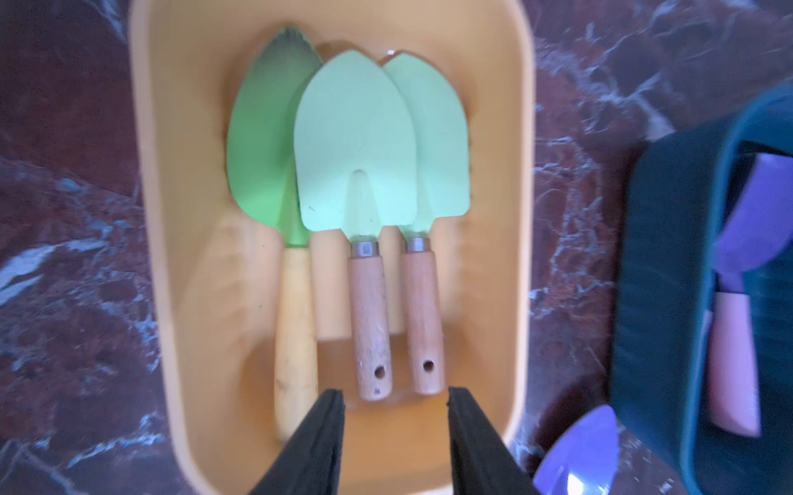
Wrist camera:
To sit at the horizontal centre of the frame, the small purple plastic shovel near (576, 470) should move left.
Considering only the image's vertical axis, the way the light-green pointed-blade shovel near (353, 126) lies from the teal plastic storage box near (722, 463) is up.
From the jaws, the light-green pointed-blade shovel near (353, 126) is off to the left as seen in the photo.
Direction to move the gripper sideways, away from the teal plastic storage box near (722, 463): left.
